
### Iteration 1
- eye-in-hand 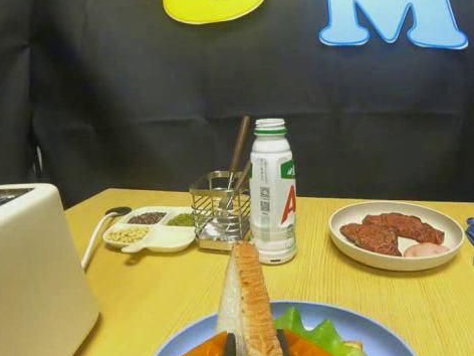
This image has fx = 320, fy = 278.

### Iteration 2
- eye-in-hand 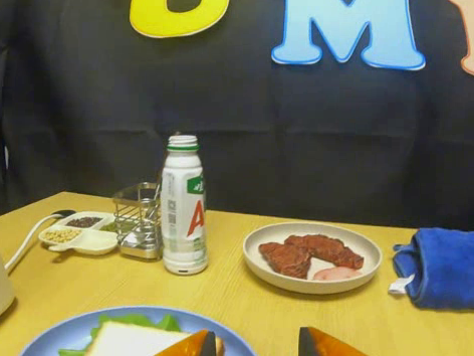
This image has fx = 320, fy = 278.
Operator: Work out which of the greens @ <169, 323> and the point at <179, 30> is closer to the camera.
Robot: That would be the greens @ <169, 323>.
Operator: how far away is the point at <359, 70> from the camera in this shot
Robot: About 25.9 inches from the camera.
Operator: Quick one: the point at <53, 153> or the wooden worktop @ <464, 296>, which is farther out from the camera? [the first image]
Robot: The point at <53, 153> sits farther back.
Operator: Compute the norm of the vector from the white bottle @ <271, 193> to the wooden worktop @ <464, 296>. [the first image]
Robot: Looks like 11.0 inches.
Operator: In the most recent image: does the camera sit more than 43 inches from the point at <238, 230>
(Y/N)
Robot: N
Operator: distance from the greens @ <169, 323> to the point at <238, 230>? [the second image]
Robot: My estimate is 13.5 inches.
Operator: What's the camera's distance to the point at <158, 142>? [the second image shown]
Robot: It's roughly 30.6 inches from the lens.
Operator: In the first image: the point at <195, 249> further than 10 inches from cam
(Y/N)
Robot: Y
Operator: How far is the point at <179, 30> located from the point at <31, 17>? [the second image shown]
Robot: Approximately 20.2 inches.
